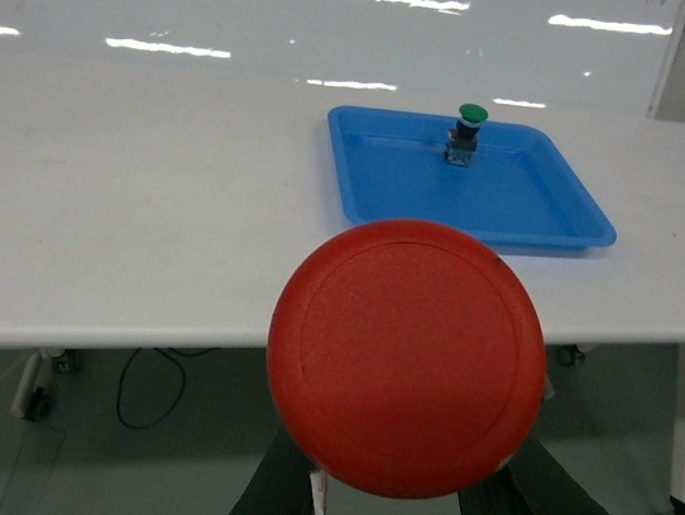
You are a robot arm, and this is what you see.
Between the smooth round red-capped button and the shallow blue tray, the one lying at greater depth is the shallow blue tray.
The breadth of the smooth round red-capped button is about 36 mm.
